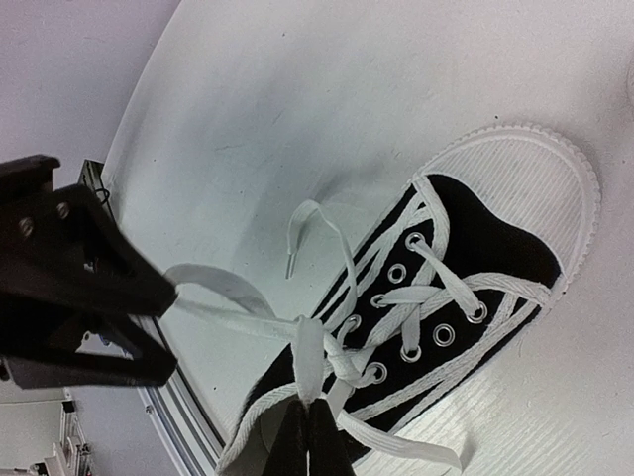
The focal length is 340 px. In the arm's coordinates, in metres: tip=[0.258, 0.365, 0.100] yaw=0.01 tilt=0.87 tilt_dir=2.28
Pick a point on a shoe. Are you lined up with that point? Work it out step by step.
Shoe: at (480, 243)
Going straight down, the gripper lands at: (317, 409)
Offset right in the image ≈ 0.039 m
Offset up in the image ≈ 0.054 m
Image right, in the arm's axes = (cos(yaw), sin(yaw)) = (cos(0.01), sin(0.01)) = (1.000, 0.010)
Image up, in the arm's axes = (-sin(yaw), cos(yaw)) = (-0.010, 1.000)
Move = offset right × image right + offset up × image up = 0.039 × (1.000, 0.010) + 0.054 × (-0.010, 1.000) = (0.038, 0.054) m
New position = tip + move = (0.258, 0.365) + (0.038, 0.054) = (0.296, 0.419) m
Length of the move = √(0.038² + 0.054²) = 0.066 m
Lined up (within 0.02 m)? 0.066 ≥ 0.02, so no
